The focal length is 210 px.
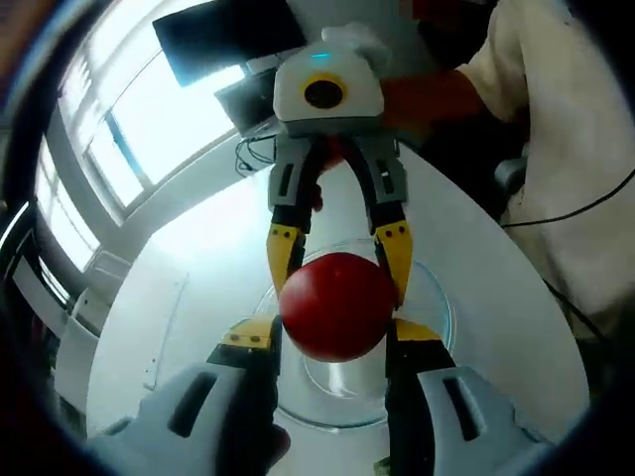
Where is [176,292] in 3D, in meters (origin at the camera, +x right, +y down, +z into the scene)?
(-0.330, 0.147, 0.368)

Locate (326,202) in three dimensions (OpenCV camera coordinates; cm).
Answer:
(0.6, -4.5, 39.7)

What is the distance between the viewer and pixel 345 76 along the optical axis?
0.335ft

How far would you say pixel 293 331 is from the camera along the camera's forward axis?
101 mm

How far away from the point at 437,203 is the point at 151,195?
1754mm

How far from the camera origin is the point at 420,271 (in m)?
0.22

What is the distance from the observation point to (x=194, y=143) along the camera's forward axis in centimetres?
109.7

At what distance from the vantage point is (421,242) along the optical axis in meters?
0.25

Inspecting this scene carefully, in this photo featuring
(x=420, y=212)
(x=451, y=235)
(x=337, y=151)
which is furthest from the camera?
(x=420, y=212)

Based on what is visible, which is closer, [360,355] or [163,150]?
[360,355]

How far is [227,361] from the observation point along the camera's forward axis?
0.06 m

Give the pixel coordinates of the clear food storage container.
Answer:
(437,307)

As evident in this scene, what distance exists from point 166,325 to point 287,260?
1.221ft

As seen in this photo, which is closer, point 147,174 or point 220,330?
point 220,330

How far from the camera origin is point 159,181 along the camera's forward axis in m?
1.19

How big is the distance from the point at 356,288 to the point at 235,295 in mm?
264

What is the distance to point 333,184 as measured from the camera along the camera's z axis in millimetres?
437

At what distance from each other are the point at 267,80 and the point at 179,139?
77.1 cm
